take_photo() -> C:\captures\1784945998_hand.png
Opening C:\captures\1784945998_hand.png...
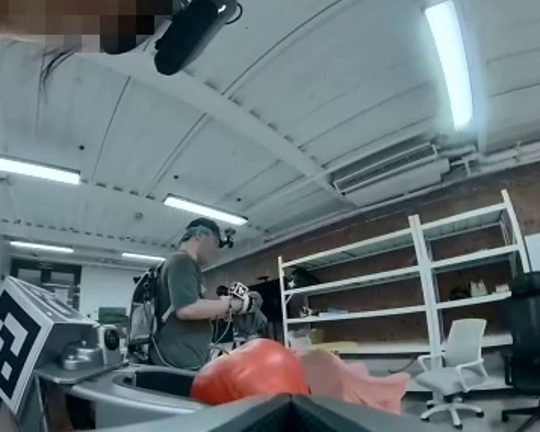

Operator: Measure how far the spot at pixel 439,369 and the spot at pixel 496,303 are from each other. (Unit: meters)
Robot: 0.99
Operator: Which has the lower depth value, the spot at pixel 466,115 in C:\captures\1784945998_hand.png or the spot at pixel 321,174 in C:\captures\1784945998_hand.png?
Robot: spot at pixel 466,115 in C:\captures\1784945998_hand.png
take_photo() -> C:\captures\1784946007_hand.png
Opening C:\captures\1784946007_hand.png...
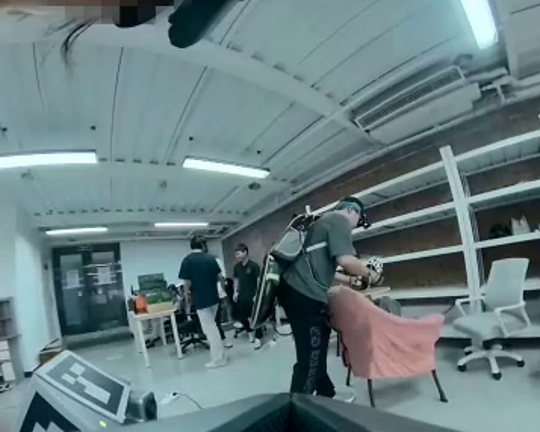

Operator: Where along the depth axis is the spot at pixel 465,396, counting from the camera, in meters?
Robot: 0.77
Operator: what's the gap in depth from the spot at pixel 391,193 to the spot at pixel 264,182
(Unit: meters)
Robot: 1.43
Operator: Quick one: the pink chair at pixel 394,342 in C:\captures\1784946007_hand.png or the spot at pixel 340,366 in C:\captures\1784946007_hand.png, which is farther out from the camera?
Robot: spot at pixel 340,366 in C:\captures\1784946007_hand.png
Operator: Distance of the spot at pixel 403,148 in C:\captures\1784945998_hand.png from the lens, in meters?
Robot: 2.19
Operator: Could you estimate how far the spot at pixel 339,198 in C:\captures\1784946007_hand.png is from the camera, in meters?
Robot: 3.35
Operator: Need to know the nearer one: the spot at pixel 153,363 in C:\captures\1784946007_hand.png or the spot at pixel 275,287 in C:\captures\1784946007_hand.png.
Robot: spot at pixel 275,287 in C:\captures\1784946007_hand.png
